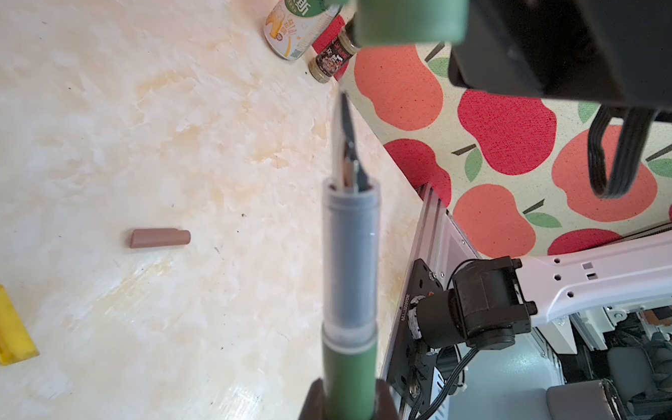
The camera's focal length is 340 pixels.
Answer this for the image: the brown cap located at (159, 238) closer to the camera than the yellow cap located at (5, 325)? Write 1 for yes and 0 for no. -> 0
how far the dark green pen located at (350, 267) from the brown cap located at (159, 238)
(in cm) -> 23.8 centimeters.
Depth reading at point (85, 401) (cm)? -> 20.2 centimeters.
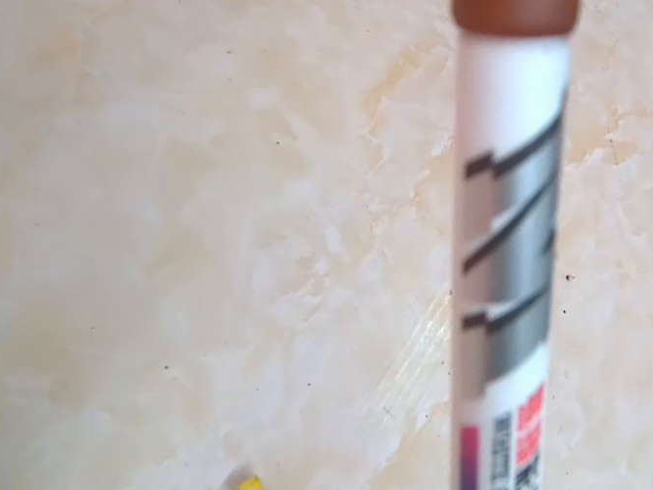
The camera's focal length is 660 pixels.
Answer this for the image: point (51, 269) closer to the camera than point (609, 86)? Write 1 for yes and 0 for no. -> 1
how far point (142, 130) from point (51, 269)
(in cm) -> 7.0 centimeters.
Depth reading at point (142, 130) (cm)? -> 33.2 centimeters.
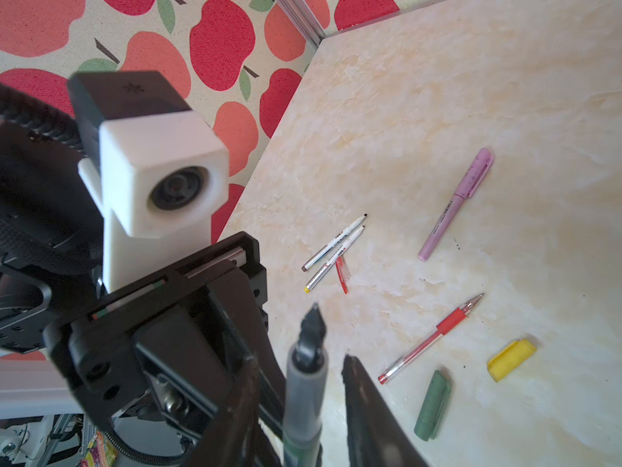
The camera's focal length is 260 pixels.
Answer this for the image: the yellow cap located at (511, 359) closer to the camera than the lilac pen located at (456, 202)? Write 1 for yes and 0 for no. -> 1
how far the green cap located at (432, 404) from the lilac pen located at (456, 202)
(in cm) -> 19.5 centimeters.
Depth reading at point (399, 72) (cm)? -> 44.4 centimeters.
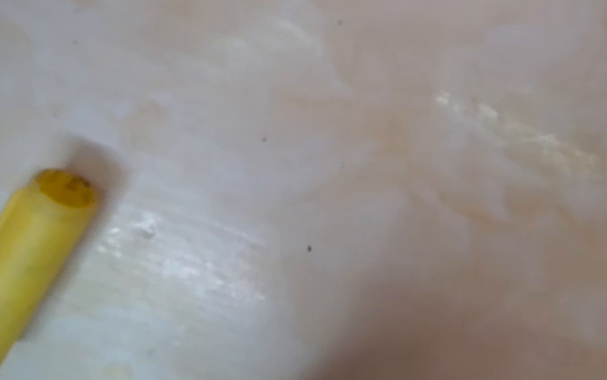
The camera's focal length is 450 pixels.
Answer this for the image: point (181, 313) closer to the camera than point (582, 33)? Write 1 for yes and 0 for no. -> 0
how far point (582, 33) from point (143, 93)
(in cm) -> 7.5 centimeters.
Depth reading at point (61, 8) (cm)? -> 8.2 centimeters.
